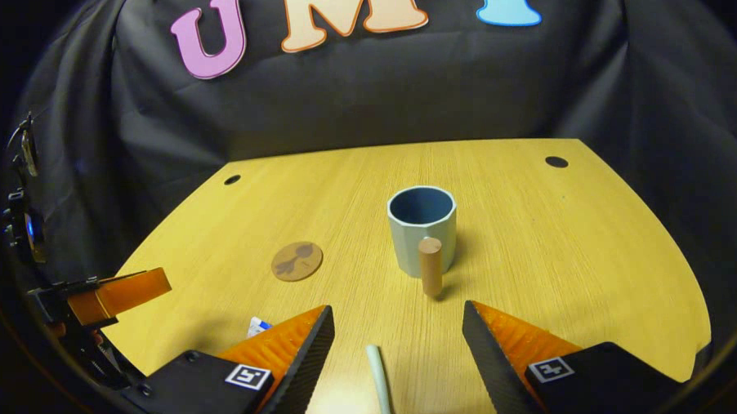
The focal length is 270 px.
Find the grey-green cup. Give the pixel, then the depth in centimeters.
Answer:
(422, 230), 26.9 centimeters

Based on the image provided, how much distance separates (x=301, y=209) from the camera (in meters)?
0.52

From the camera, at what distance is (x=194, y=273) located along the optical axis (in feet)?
1.30

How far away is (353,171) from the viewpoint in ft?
2.07

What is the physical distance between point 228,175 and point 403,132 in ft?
1.90

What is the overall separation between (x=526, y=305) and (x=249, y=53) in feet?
2.79

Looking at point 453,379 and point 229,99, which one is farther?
point 229,99

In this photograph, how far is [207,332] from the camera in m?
0.28

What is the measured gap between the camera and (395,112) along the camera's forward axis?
25.48 inches

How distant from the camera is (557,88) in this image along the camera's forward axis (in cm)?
50.3

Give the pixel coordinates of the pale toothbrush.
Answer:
(385, 403)

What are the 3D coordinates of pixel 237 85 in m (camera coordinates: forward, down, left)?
(0.610, -0.387, 0.389)

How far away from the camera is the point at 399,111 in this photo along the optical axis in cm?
64.4

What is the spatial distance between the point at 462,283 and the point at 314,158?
0.58 meters

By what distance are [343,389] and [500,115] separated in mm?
731

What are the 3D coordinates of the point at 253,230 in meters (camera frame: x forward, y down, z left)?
(0.485, 0.055, 0.229)

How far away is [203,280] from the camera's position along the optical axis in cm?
38.0

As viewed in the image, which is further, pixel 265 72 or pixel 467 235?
pixel 265 72

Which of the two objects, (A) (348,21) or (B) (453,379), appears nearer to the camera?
(B) (453,379)

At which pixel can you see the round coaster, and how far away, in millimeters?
[297,260], 390 millimeters
